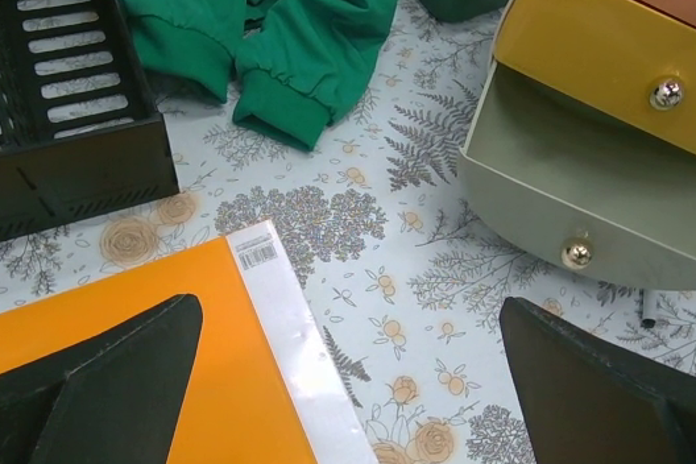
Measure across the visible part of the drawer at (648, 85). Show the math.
Real size ≈ 7.5 cm
Endpoints: (630, 123), (679, 22)
Size in pixels = √((679 − 630)² + (123 − 22)²) = 112 px
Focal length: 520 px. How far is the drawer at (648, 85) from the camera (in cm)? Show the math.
Distance = focal length × real size / size in pixels = 520 × 7.5 / 112 = 34.8 cm
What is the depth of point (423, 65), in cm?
49.0
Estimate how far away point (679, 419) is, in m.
0.07
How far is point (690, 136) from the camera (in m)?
0.36
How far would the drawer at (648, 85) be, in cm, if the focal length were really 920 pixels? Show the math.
Distance = focal length × real size / size in pixels = 920 × 7.5 / 112 = 61.6 cm
